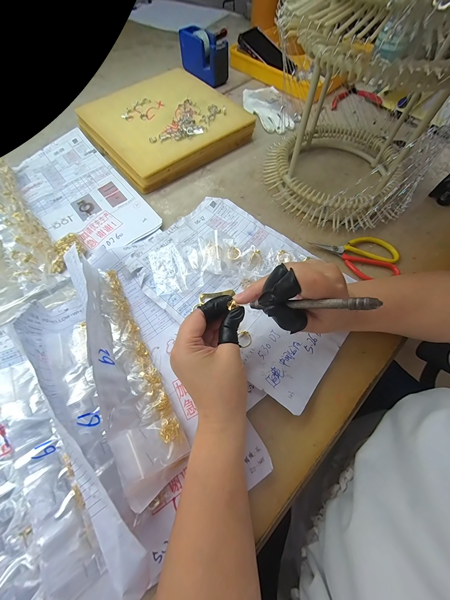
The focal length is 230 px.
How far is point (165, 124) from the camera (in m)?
0.433
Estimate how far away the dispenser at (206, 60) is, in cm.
54.6
